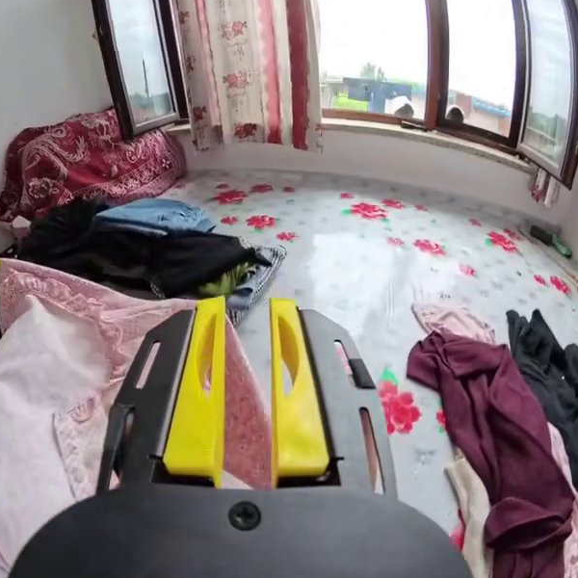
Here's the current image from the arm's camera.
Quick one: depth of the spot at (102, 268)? 0.707 metres.
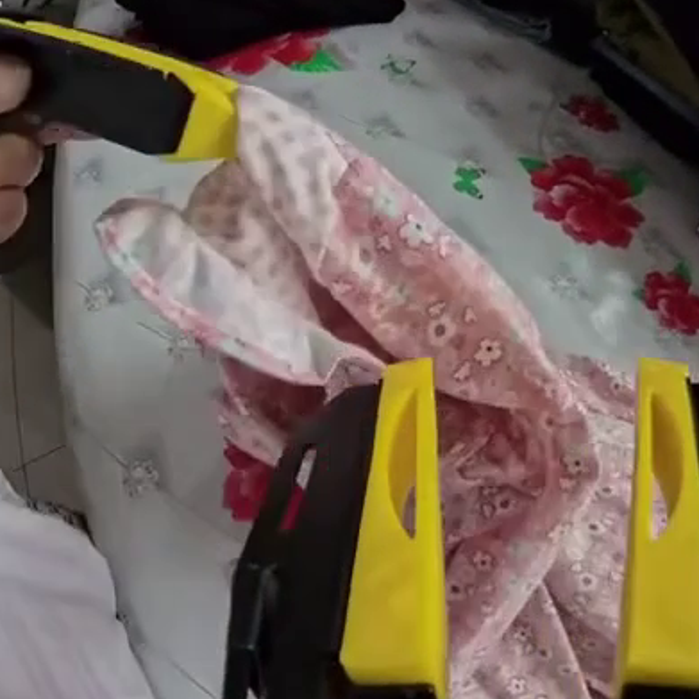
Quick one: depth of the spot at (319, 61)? 0.558 metres.
